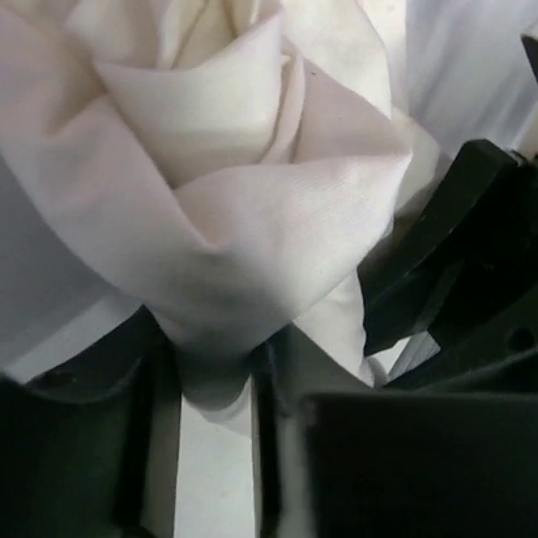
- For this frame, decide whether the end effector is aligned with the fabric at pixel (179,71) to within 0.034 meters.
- no
